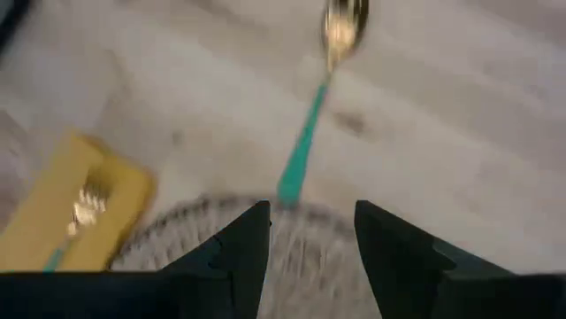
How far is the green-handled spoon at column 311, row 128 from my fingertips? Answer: My estimate: 163 mm.
